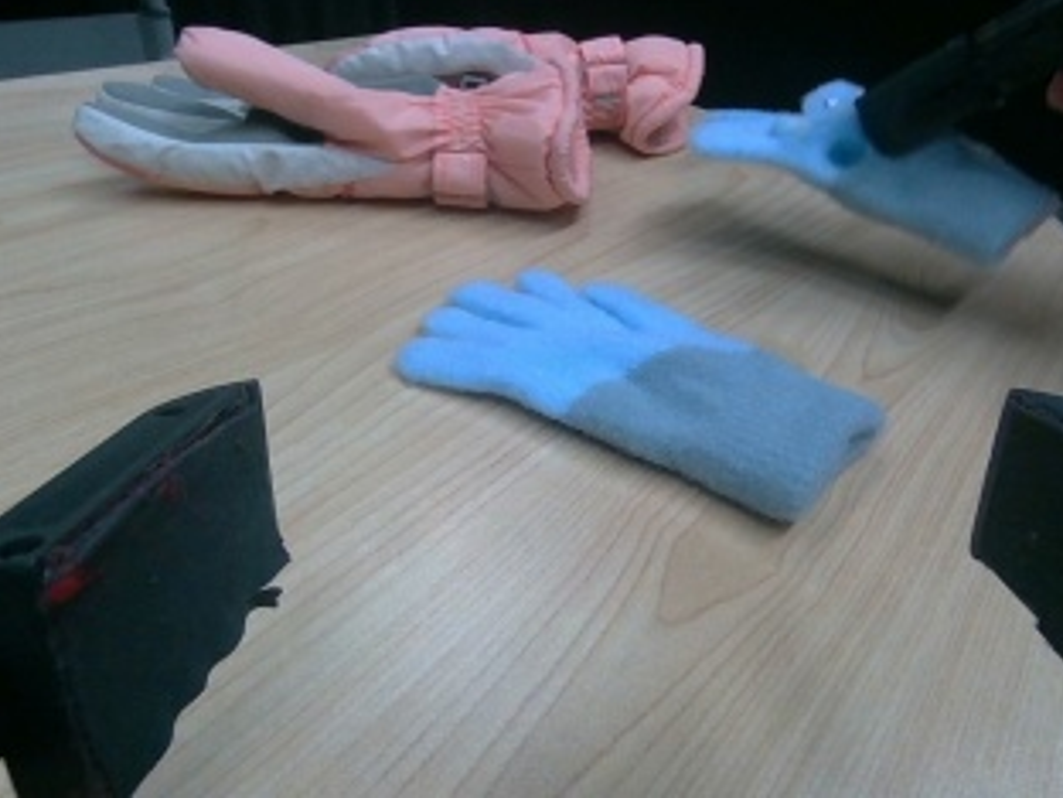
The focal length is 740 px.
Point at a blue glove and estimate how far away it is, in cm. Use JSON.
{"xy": [945, 192], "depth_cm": 26.8}
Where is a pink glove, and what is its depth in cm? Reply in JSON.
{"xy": [642, 73], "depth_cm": 38.8}
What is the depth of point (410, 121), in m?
0.29
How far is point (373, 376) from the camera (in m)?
0.22
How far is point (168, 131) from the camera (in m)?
0.30
